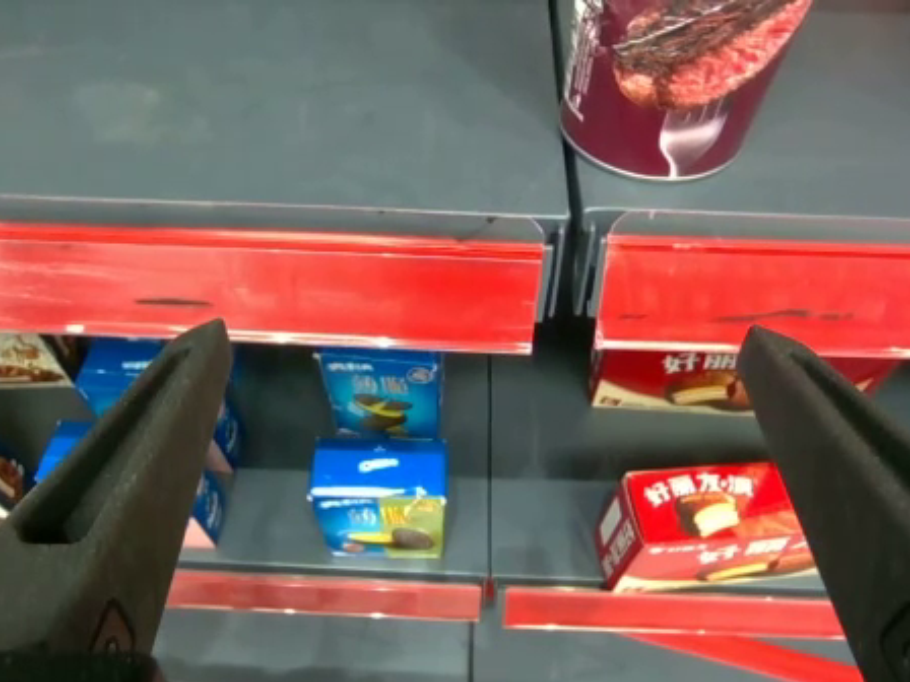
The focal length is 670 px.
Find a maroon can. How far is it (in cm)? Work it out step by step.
Position in the image: (673, 61)
Opposite edges: (565, 90), (764, 90)
Span in the image = 764 - 565 = 199 px
Actual span ~ 5.9 cm
Depth = focal length * actual span / span in the image = 670 * 5.9 / 199 = 19.9 cm
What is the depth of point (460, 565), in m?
0.531
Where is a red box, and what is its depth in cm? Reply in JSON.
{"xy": [699, 526], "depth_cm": 44.8}
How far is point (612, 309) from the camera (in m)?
0.220
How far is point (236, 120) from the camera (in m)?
0.243
